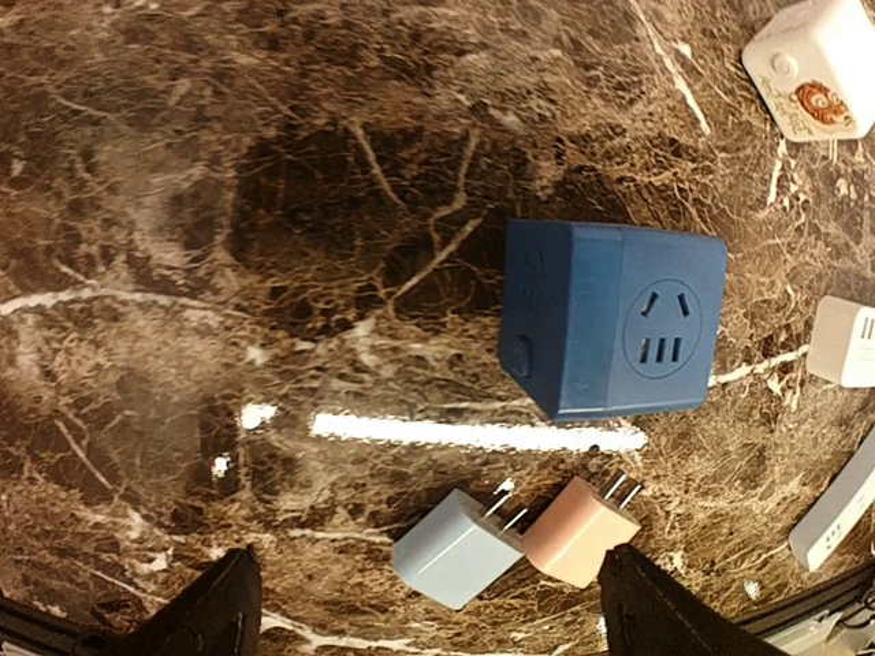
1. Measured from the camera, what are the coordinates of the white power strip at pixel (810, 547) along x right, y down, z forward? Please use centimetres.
[28.2, 16.0, 23.7]
